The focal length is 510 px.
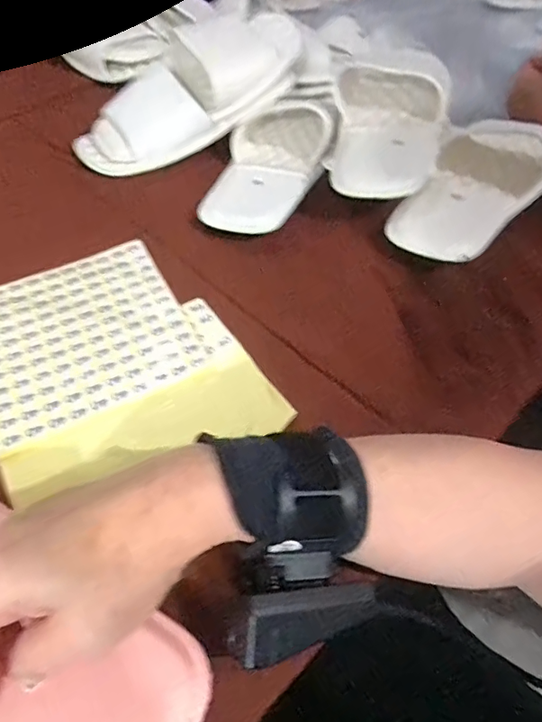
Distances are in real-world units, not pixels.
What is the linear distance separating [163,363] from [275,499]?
0.167 m

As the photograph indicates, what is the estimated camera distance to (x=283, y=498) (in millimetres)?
214

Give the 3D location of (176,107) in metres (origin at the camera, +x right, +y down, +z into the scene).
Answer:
(-0.093, -0.252, 0.503)

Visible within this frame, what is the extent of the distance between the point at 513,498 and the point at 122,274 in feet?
1.049

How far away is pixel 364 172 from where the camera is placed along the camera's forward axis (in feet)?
1.429

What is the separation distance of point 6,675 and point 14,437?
140mm

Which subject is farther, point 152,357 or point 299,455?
point 152,357

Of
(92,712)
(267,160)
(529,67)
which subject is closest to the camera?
(92,712)

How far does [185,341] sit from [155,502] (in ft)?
0.583

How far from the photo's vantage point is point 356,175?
1.436ft

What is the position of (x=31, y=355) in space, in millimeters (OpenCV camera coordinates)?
(-170, -4, 358)

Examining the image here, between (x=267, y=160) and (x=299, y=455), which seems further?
(x=267, y=160)

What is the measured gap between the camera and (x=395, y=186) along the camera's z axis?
1.373 ft

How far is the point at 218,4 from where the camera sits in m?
0.747

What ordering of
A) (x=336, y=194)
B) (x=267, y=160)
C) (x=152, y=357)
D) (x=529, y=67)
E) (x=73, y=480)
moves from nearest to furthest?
1. (x=73, y=480)
2. (x=152, y=357)
3. (x=336, y=194)
4. (x=267, y=160)
5. (x=529, y=67)

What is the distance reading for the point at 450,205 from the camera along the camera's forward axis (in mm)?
414

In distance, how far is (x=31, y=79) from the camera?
0.619m

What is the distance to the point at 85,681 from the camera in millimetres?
222

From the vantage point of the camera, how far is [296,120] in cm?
54.8

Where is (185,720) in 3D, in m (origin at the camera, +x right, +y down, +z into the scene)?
(-0.036, 0.152, 0.215)

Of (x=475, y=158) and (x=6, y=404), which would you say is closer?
(x=6, y=404)

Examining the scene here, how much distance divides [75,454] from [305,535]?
0.545ft

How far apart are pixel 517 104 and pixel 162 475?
0.770 meters
